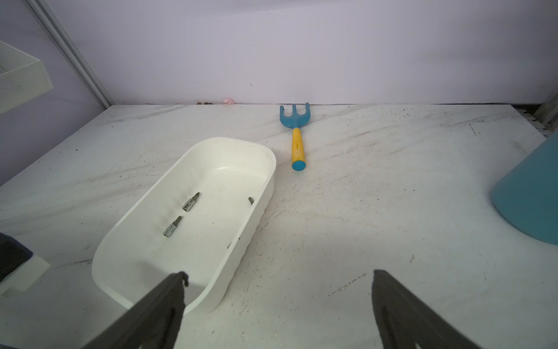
In the gripper's forward direction, the gap from the tips to the yellow handle seen at <299, 163> measures 10.3 inches.
Relative to my fingers, the yellow handle seen at <299, 163> is on my right.
